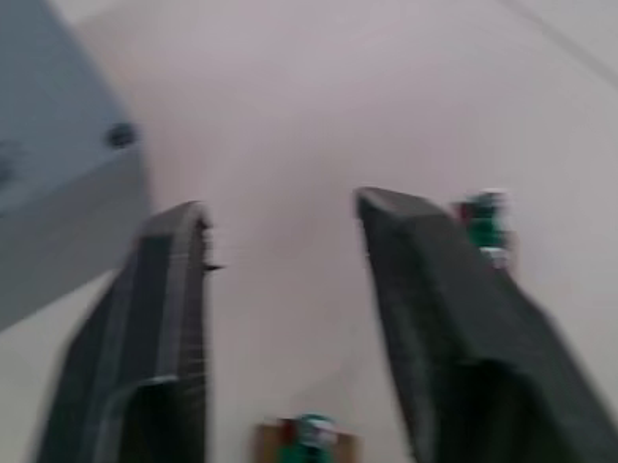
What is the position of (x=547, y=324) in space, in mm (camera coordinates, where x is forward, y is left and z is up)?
(71, -26, -10)

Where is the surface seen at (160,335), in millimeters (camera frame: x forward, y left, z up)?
(68, 16, -11)

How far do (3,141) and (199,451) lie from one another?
0.309 ft

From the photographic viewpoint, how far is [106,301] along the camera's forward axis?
0.07 meters

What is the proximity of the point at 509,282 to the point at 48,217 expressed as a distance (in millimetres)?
105

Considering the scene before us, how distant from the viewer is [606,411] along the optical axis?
68 mm

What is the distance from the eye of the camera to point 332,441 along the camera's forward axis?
157mm

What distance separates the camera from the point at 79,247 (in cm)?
15.8

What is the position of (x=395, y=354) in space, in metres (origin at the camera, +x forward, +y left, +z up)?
(0.082, -0.011, -0.016)

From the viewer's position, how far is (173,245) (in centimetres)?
8.1

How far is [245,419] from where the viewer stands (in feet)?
0.54

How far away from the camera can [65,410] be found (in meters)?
0.06

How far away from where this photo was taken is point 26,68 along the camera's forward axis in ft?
0.46

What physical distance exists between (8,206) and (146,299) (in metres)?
0.07

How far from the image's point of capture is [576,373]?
0.227ft

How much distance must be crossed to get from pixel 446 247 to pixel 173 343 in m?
0.03
